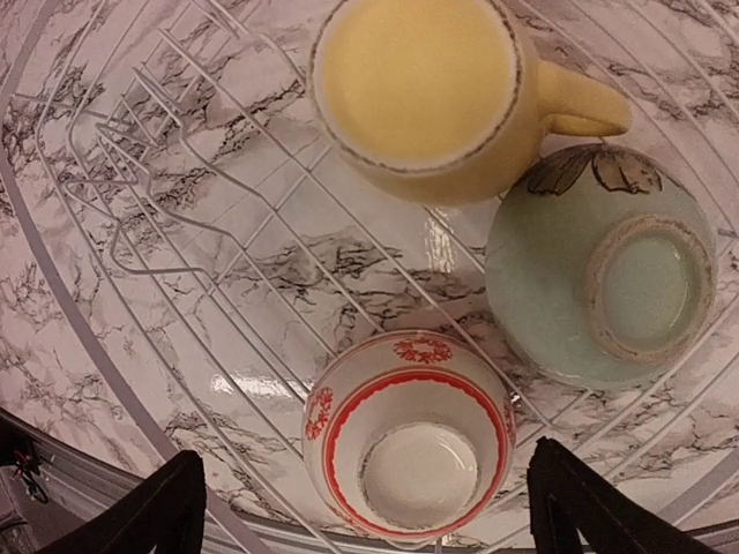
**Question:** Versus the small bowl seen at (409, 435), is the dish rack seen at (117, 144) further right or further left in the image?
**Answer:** Left

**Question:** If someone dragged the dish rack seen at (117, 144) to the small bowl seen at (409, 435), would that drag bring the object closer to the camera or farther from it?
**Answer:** Closer

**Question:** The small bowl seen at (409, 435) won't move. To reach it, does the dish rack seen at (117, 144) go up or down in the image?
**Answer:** Down

